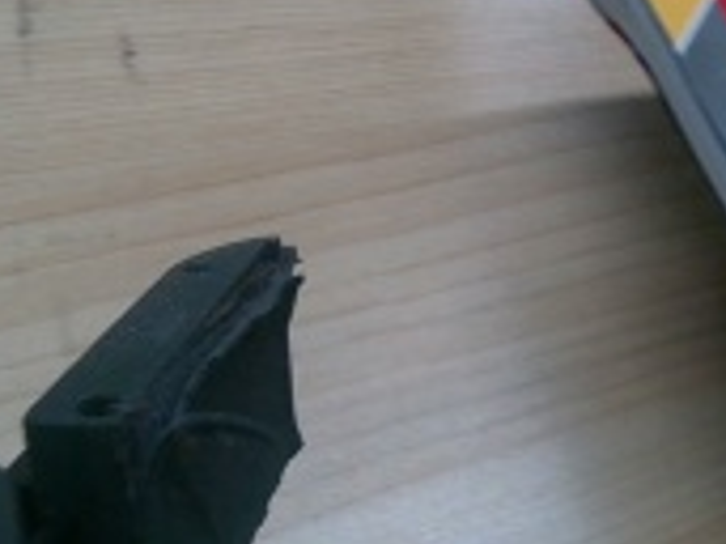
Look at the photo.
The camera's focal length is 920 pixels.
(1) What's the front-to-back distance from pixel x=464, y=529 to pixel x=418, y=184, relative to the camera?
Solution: Compared with pixel x=464, y=529, pixel x=418, y=184 is farther from the lens by 4.1 centimetres.
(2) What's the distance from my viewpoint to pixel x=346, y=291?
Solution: The image puts pixel x=346, y=291 at a depth of 19.0 centimetres.
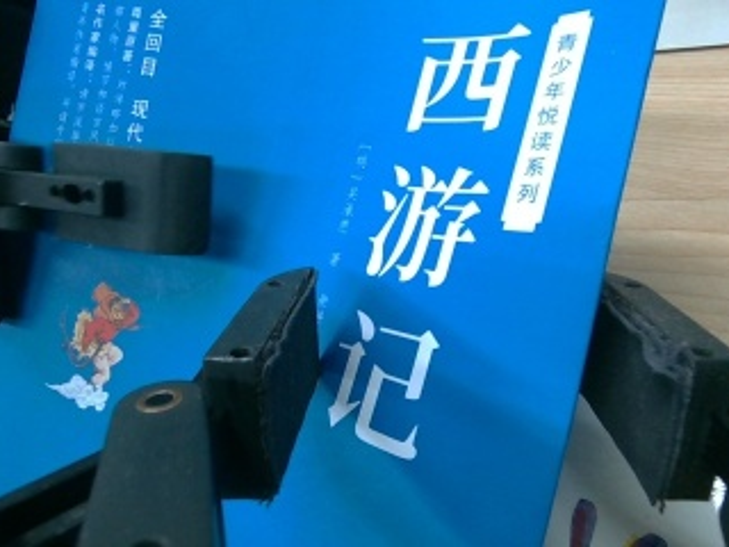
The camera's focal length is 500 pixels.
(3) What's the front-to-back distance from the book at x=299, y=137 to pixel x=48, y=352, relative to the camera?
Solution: Compared with the book at x=299, y=137, pixel x=48, y=352 is farther from the lens by 5.6 centimetres.
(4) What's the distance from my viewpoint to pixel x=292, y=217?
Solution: The image puts pixel x=292, y=217 at a depth of 11.7 centimetres.
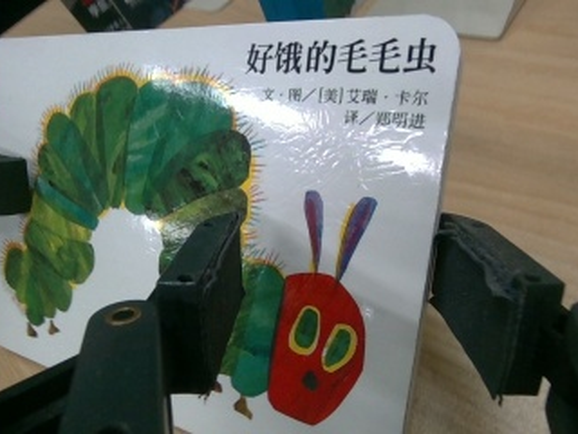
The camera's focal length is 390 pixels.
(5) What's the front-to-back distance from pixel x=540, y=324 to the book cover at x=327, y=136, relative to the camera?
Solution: Compared with pixel x=540, y=324, the book cover at x=327, y=136 is farther from the lens by 2.3 centimetres.
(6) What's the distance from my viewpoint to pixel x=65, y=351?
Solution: The image puts pixel x=65, y=351 at a depth of 15.5 centimetres.
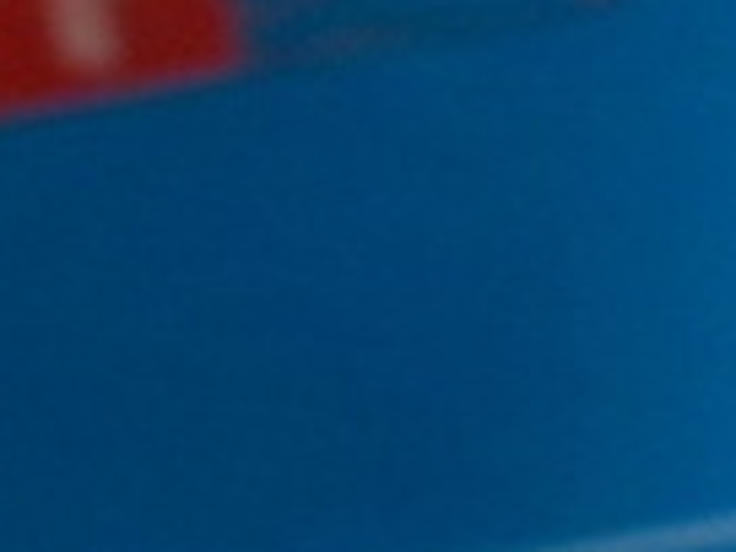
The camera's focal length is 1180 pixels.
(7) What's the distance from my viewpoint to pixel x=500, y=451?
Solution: The image puts pixel x=500, y=451 at a depth of 4.5 centimetres.
